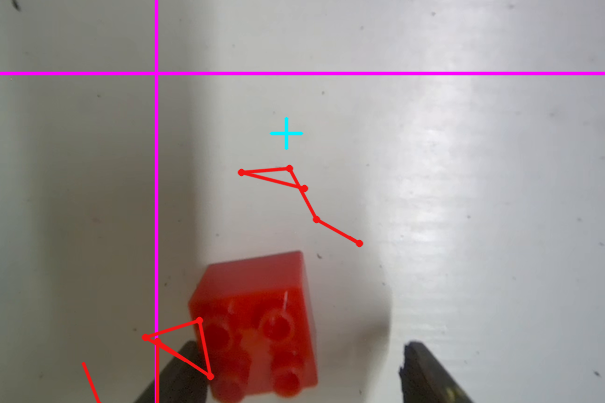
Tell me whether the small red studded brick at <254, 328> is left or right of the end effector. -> Left.
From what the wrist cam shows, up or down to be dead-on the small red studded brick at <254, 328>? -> Up.
